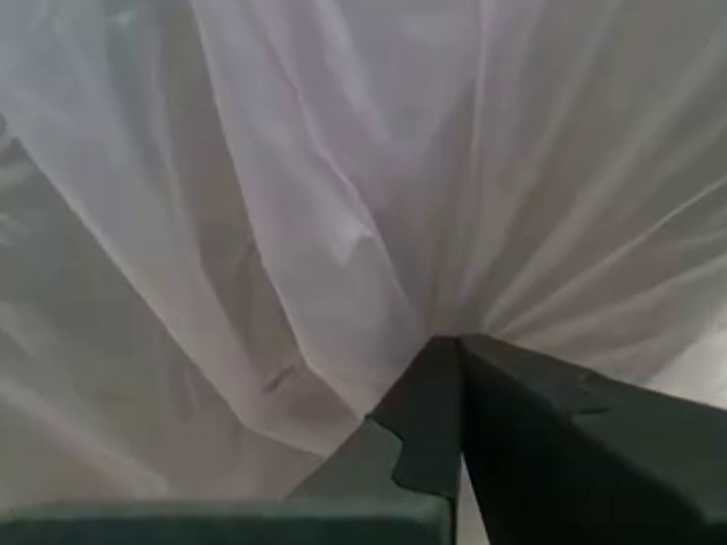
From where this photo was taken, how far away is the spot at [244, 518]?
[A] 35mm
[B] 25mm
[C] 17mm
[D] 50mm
A
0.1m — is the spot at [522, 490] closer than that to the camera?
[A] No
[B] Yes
B
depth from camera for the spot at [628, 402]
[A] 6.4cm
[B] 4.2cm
A
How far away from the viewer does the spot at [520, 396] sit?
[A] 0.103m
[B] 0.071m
B
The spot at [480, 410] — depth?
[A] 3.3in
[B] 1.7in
A
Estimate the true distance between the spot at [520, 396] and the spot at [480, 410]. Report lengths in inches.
0.5in
